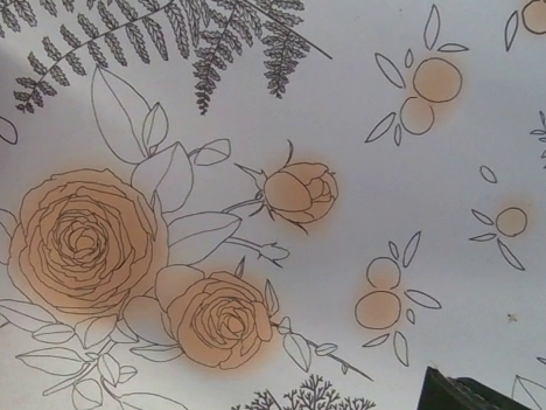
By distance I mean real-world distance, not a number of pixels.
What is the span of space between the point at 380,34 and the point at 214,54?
0.042m

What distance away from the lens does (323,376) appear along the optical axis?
14.0 cm

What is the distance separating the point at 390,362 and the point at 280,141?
0.068 m

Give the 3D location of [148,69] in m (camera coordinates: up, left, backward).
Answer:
(0.034, 0.031, -0.124)

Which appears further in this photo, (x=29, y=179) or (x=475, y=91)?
(x=475, y=91)

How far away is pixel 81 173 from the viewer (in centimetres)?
12.2

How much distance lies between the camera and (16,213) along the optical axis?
0.120 metres

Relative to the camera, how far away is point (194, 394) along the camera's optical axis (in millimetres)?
133

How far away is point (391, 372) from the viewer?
143mm

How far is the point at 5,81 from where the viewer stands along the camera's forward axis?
117 millimetres

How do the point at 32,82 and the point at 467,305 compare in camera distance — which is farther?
the point at 467,305

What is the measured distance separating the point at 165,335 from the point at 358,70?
0.085m

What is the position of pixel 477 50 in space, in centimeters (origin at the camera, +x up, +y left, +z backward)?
(3.9, -5.1, -13.9)

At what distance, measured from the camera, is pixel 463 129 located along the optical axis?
0.141 m

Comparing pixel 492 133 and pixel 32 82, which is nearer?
pixel 32 82

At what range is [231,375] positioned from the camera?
5.31 inches

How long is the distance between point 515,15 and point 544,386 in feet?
0.331

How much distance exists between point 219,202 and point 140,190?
21 millimetres

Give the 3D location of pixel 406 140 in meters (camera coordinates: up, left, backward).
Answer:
(0.016, -0.034, -0.138)

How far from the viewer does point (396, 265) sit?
14.1cm

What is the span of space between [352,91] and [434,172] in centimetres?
3.0
